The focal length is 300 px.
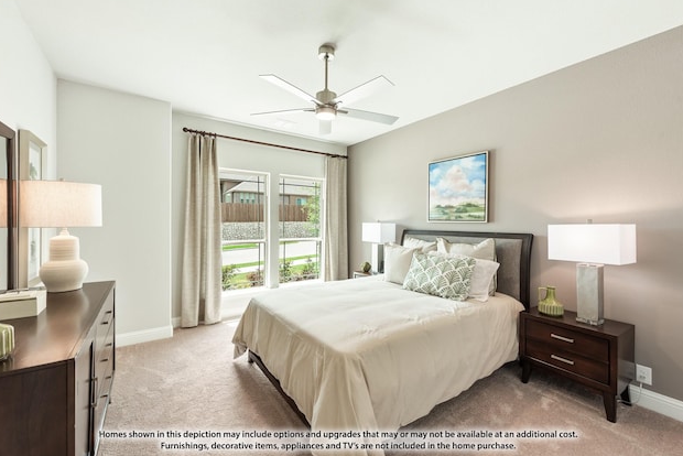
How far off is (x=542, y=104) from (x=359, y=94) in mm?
1867

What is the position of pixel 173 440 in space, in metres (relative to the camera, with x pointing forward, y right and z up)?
(1.88, -1.06, -1.34)

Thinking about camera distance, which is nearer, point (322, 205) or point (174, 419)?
point (174, 419)

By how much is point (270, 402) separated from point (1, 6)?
303 cm

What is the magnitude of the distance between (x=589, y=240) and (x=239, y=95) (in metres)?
3.43

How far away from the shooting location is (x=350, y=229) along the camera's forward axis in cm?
526

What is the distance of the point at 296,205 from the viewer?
16.1 ft

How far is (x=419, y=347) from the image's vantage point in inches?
74.4

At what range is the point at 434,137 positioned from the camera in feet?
12.4

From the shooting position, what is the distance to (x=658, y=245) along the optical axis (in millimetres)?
2194

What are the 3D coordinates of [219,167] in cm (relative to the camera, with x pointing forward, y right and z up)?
(407, -169, 83)

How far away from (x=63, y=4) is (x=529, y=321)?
4081mm

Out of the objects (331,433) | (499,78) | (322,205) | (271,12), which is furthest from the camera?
(322,205)

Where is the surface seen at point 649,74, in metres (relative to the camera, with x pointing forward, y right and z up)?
(2.21, 2.28, 1.14)

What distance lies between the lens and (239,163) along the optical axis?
4.22 m

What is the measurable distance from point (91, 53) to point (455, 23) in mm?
2877

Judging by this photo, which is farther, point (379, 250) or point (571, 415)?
point (379, 250)

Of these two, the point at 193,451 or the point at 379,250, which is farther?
the point at 379,250

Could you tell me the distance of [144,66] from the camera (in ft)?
8.57

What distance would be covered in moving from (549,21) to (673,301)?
2155 millimetres

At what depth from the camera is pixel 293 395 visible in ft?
6.34

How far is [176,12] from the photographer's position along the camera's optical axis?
6.36 ft

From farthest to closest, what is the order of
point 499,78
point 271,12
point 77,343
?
point 499,78 > point 271,12 > point 77,343
